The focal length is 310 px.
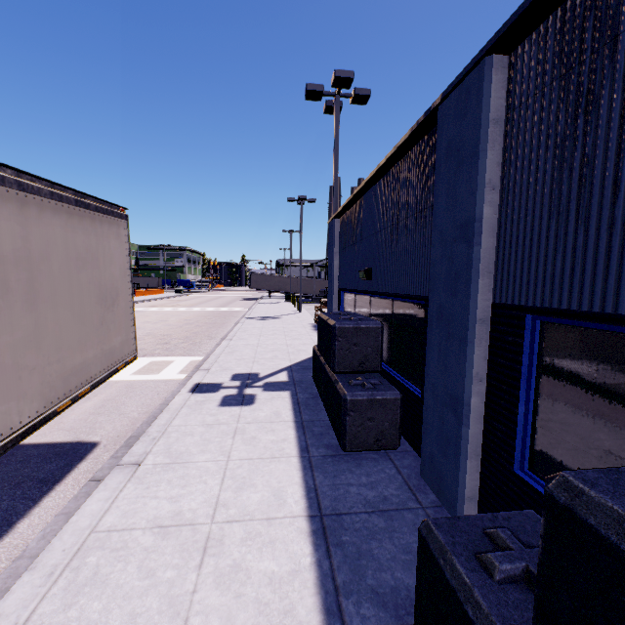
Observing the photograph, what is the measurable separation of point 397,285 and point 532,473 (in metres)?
3.55

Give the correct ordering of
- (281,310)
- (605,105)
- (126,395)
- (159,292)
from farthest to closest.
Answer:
(159,292), (281,310), (126,395), (605,105)

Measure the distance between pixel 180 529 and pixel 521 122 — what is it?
5.38 m

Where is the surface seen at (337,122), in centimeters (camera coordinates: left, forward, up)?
(-94, 1182, 718)

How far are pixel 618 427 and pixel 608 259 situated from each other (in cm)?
118

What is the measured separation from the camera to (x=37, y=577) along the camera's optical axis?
111 inches

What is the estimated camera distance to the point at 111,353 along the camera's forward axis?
5.21 metres

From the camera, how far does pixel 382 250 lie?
664 cm

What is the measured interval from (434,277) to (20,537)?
5.83m

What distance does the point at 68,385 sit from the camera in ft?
13.5

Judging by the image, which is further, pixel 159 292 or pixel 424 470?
pixel 159 292

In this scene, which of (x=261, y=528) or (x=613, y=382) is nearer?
(x=613, y=382)

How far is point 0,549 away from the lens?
3.45 metres

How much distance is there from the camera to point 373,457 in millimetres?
4887

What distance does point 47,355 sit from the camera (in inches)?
147

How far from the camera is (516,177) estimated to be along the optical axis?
297 cm

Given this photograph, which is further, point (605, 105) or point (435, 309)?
point (435, 309)

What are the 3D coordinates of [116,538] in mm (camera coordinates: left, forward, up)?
(2060, 3287, -2378)

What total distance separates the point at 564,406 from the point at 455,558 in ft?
5.08

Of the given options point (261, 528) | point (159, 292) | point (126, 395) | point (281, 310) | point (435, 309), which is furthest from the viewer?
point (159, 292)

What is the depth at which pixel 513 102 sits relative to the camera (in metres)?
3.01

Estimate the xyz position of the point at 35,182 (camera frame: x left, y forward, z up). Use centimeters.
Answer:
(318, 359, 150)

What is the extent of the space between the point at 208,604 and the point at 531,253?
13.5 feet
